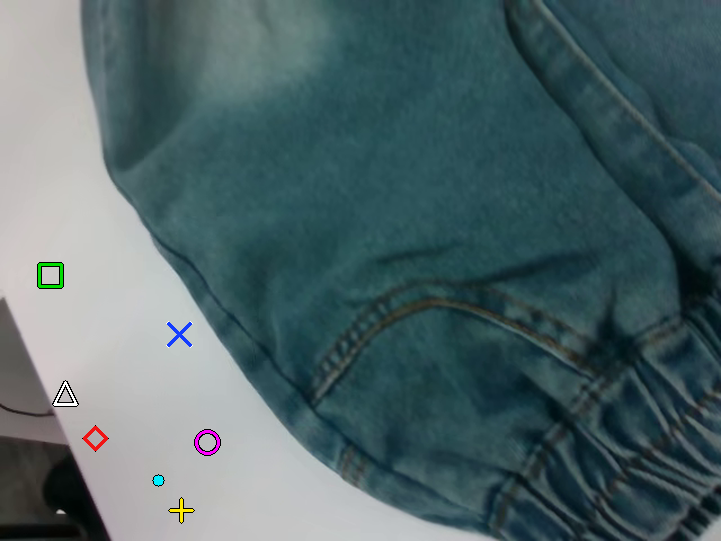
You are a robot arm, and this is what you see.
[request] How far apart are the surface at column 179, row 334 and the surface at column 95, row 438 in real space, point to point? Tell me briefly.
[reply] My estimate is 5.8 cm.
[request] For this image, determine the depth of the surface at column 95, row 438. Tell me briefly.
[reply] About 30.2 cm from the camera.
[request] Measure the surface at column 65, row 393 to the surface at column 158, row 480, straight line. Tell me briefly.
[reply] 6.7 cm
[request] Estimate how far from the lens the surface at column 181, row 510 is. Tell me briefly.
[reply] Maybe 27.7 cm.
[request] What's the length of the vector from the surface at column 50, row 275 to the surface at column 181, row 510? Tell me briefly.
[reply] roughly 14.0 cm
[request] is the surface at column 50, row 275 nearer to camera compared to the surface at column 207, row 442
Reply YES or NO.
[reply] NO
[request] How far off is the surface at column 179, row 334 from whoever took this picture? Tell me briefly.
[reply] It's 30.4 cm away.
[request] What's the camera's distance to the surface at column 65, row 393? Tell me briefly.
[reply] I'd estimate 31.5 cm.
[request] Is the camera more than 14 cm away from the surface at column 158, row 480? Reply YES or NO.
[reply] YES
